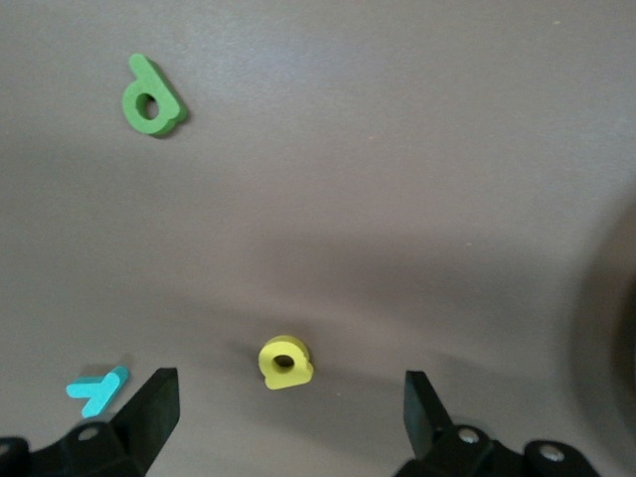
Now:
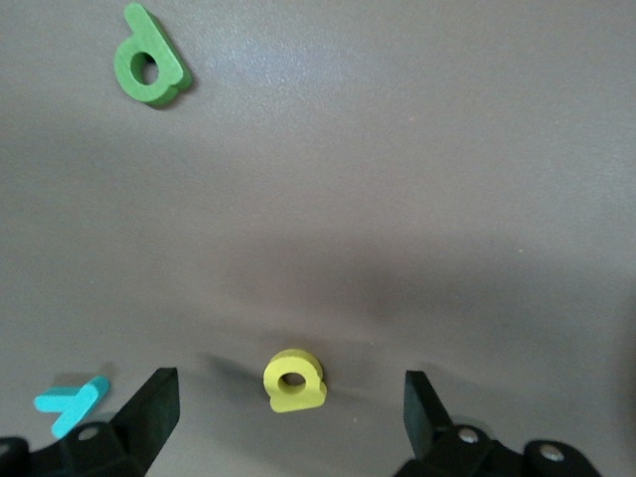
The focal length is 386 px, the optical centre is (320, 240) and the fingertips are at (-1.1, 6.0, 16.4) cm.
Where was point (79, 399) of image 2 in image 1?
[103, 386]
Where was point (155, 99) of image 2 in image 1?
[157, 131]
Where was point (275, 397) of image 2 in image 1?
[269, 376]
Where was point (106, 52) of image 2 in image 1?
[115, 93]
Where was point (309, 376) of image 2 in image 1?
[297, 358]
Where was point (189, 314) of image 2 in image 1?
[193, 308]
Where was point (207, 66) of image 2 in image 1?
[199, 100]
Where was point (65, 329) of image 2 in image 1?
[88, 327]
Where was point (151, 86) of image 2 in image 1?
[153, 121]
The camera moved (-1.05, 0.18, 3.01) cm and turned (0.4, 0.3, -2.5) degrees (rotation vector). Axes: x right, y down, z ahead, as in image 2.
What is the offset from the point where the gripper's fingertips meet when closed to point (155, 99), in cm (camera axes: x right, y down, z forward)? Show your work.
Same point in image 1: (157, 131)
Lens distortion: small
Corrected for the turn = (157, 131) rotated by (-0.4, -0.3, 2.5) degrees = (160, 127)
Disparity in y = 127 - 99 = 28 px
Pixels from centre = 127 - 240 = -113 px
Depth = (focal length * move down - pixels from centre * move ahead) / disparity = (386 * 0.18 - (-113) * 3.01) / 28 = (69.48 - (-340.13)) / 28 = 409.61 / 28 = 14.6 cm
Right of the camera = (x - centre x) * depth / focal length = (155 - 320) * 14.6 / 386 = -6.2 cm
Down from the camera = (y - centre y) * depth / focal length = (99 - 240) * 14.6 / 386 = -5.3 cm
Offset = (right, down, depth) - fingertips = (-6.2, -5.3, 14.6) - (-1.1, 6.0, 16.4) = (-5.1, -11.3, -1.8) cm
Would the fingertips close on that exact spot? no
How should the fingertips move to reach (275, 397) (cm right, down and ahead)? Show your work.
Same point in image 1: (269, 376)
Lens distortion: small
Corrected for the turn = (269, 376) rotated by (-0.4, -0.3, 2.5) degrees = (261, 377)
Disparity in y = 377 - 397 = -20 px
Pixels from centre = 377 - 240 = 137 px
Depth = (focal length * move down - pixels from centre * move ahead) / disparity = (386 * 0.18 - 137 * 3.01) / (-20) = (69.48 - 412.37) / (-20) = -342.89 / (-20) = 17.1 cm
Right of the camera = (x - centre x) * depth / focal length = (275 - 320) * 17.1 / 386 = -2.0 cm
Down from the camera = (y - centre y) * depth / focal length = (397 - 240) * 17.1 / 386 = 7.0 cm
Offset = (right, down, depth) - fingertips = (-2.0, 7.0, 17.1) - (-1.1, 6.0, 16.4) = (-0.9, 1.0, 0.7) cm
Would the fingertips close on that exact spot? maybe
